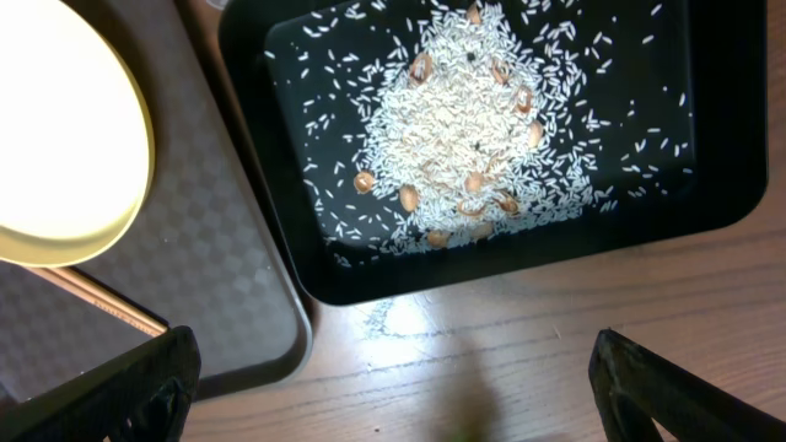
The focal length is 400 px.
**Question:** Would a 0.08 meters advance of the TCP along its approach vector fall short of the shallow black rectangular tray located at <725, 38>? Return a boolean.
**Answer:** True

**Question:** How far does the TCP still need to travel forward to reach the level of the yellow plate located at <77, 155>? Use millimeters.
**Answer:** 195 millimeters along the approach axis.

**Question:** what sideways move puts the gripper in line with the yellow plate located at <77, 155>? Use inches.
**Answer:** Roughly 8.6 inches left.

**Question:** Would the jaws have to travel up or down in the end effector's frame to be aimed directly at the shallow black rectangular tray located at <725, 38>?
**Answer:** It's up.

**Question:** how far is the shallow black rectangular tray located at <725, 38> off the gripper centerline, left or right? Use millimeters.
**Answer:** Should be 181 millimeters right.

